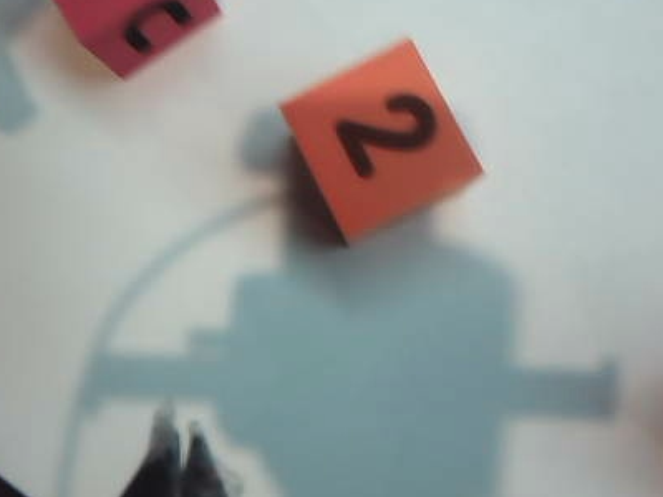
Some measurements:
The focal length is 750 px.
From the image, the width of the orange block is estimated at 4.9 cm.
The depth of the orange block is 25.0 cm.
